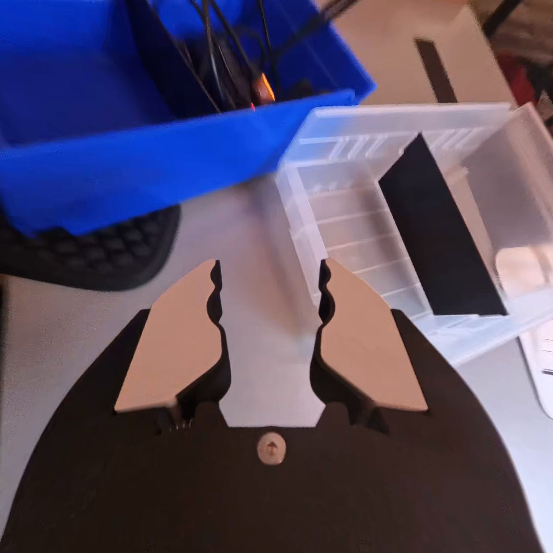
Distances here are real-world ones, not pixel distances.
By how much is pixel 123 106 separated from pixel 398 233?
344 mm

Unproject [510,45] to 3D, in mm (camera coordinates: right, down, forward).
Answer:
(1958, -1938, 2094)

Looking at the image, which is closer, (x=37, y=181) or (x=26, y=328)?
(x=37, y=181)

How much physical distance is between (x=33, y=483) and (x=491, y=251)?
1.552 ft

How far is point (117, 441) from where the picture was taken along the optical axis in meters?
0.053

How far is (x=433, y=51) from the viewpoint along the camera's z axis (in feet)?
1.457

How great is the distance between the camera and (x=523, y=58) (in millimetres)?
1773

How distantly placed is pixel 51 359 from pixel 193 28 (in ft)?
1.205

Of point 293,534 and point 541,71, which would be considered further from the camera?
point 541,71

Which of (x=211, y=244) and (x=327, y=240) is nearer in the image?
(x=211, y=244)

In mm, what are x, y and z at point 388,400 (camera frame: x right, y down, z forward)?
(28, 31, 63)

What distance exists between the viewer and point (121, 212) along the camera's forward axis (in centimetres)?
19.2

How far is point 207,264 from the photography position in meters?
0.118

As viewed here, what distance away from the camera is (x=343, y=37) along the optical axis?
39.0 centimetres

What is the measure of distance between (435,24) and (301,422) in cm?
71.4

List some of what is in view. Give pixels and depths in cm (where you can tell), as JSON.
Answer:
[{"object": "clear plastic bin", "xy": [343, 205]}, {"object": "cables", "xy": [229, 57]}, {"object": "black divider", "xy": [438, 230], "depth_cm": 26.5}, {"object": "orange-tipped plug", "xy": [264, 88], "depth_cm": 21.2}]

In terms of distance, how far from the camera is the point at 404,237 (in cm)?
30.7

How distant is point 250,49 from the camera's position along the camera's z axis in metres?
0.298
